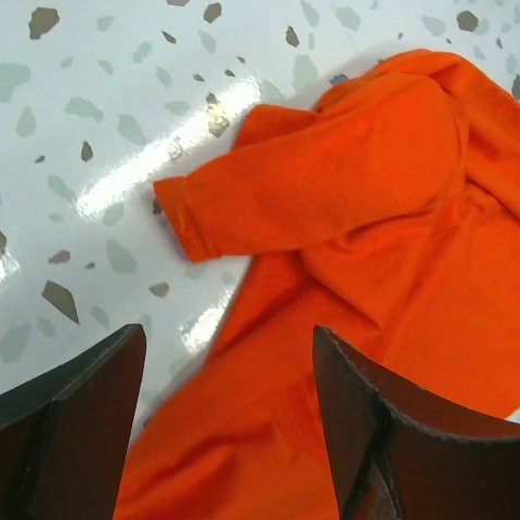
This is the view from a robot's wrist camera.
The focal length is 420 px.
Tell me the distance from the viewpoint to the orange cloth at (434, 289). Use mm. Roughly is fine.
310

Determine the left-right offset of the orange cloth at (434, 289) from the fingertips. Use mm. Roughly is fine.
right: 145

